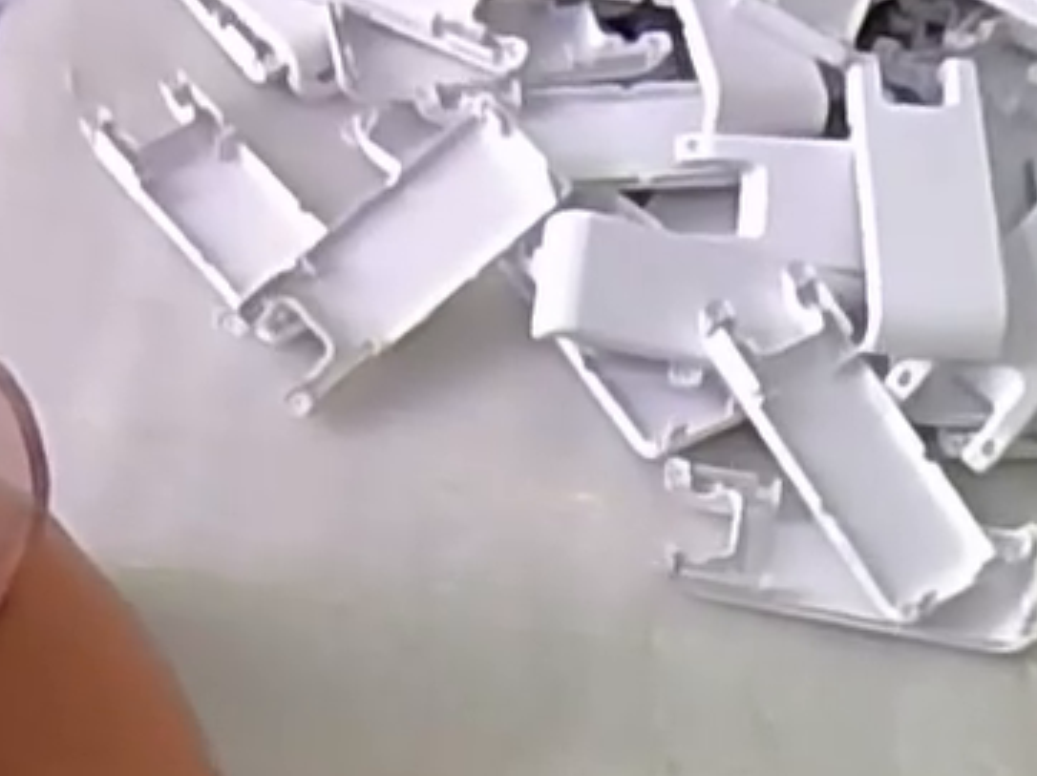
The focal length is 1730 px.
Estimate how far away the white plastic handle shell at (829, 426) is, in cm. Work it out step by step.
Opposite edges: (722, 299), (924, 615)
Physical size ≈ 10.4 cm
Apparent size = √((924 − 722)² + (615 − 299)²) = 375 px
Distance = focal length × physical size ÷ apparent size = 1730 × 10.4 ÷ 375 = 48.0 cm
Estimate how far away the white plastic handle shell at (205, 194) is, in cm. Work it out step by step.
Opposite edges: (94, 107), (258, 295)
Physical size ≈ 7.6 cm
Apparent size = √((258 − 94)² + (295 − 107)²) = 249 px
Distance = focal length × physical size ÷ apparent size = 1730 × 7.6 ÷ 249 = 52.8 cm
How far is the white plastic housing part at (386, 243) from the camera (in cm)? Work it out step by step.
Opposite edges: (287, 400), (553, 172)
Physical size ≈ 10.2 cm
Apparent size = √((553 − 287)² + (400 − 172)²) = 350 px
Distance = focal length × physical size ÷ apparent size = 1730 × 10.2 ÷ 350 = 50.4 cm
